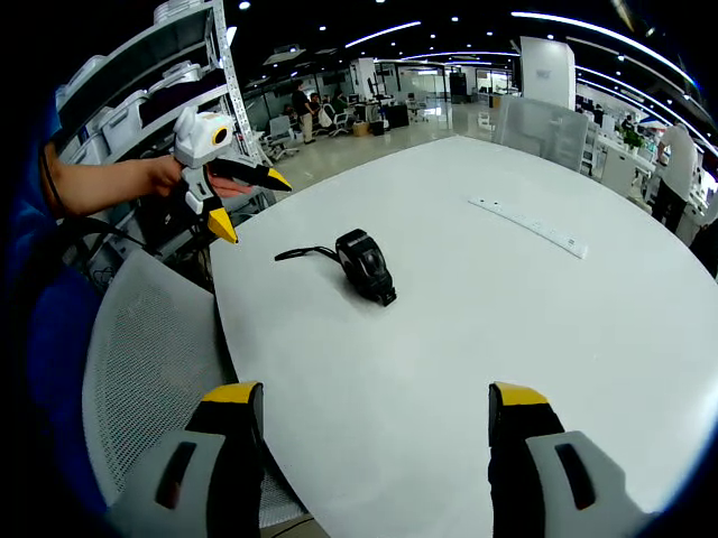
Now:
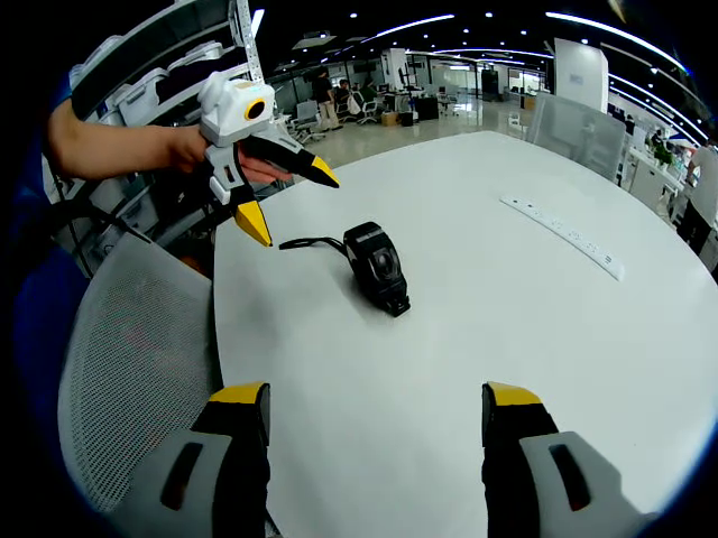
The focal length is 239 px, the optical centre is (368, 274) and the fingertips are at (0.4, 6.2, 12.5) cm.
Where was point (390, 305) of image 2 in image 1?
[380, 296]
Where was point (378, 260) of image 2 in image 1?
[367, 259]
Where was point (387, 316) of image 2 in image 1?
[378, 306]
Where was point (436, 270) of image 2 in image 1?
[416, 266]
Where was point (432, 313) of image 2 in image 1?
[418, 305]
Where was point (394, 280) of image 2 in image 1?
[381, 275]
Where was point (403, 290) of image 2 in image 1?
[389, 283]
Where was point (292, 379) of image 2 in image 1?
[298, 376]
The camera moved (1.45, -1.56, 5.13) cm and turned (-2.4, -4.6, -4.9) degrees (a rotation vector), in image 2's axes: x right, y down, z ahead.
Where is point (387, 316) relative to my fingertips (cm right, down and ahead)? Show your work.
In image 1: (378, 306)
Lens distortion: small
With the camera's turn undone = (378, 306) rotated by (2.4, 4.6, 4.9) degrees = (395, 298)
Disparity in y = 298 - 316 = -18 px
Pixels from centre = 298 - 274 = 24 px
Depth = (focal length * move down - pixels from centre * move ahead) / disparity = (239 * (-1.56) - 24 * 5.13) / (-18) = (-372.84 - 123.12) / (-18) = -495.96 / (-18) = 27.6 cm
Right of the camera = (x - centre x) * depth / focal length = (387 - 368) * 27.6 / 239 = 2.2 cm
Down from the camera = (y - centre y) * depth / focal length = (316 - 274) * 27.6 / 239 = 4.9 cm
Offset = (right, down, depth) - fingertips = (2.2, 4.9, 27.6) - (0.4, 6.2, 12.5) = (1.8, -1.3, 15.1) cm
Between the fingers? no
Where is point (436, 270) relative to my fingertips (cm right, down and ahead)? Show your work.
In image 1: (416, 266)
Lens distortion: small
With the camera's turn undone = (416, 266) rotated by (2.4, 4.6, 4.9) degrees = (437, 261)
Disparity in y = 261 - 270 = -9 px, too small to triangulate
Depth by eye: about 31.6 cm
Right of the camera: about 9.3 cm
Down from the camera: about -0.6 cm
Offset = (right, down, depth) - fingertips = (9.3, -0.6, 31.6) - (0.4, 6.2, 12.5) = (8.9, -6.8, 19.1) cm
Between the fingers? no
